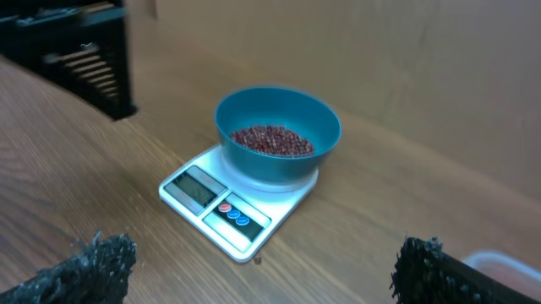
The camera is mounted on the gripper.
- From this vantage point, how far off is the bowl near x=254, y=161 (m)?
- Approx. 0.315 m
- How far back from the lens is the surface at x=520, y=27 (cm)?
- Approx. 39.6 cm
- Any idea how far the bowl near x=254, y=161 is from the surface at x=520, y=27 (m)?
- Approx. 0.435 m
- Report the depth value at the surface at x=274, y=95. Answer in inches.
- Approx. 16.9 in
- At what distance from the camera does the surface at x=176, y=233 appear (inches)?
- Approx. 12.9 in
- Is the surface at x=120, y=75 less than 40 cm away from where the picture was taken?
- Yes
